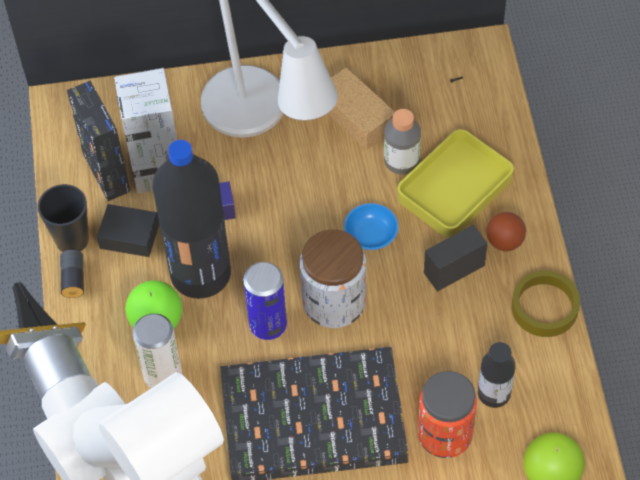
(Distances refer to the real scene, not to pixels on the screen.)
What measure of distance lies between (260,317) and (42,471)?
98.6cm

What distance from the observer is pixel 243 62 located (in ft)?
8.55

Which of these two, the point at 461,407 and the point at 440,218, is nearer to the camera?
the point at 461,407

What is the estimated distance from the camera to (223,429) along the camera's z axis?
2286 millimetres

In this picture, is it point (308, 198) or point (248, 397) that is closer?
point (248, 397)

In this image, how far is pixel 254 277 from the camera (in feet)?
7.39

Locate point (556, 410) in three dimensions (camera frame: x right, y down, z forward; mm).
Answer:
(321, 231, 2289)

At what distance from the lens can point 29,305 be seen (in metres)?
2.19

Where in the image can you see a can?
(156,348)

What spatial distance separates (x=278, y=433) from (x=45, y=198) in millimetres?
478

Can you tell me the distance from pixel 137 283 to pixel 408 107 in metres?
0.50

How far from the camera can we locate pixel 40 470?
3.12 meters

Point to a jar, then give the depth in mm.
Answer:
[447, 414], 2153 mm

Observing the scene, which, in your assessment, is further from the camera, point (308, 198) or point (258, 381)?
point (308, 198)

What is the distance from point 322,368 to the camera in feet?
7.54

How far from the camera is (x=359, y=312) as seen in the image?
2.35m

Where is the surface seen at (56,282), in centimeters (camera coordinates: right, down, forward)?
(-37.7, 6.1, 241.1)

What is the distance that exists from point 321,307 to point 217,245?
0.17 metres

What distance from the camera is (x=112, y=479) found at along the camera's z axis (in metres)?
2.05
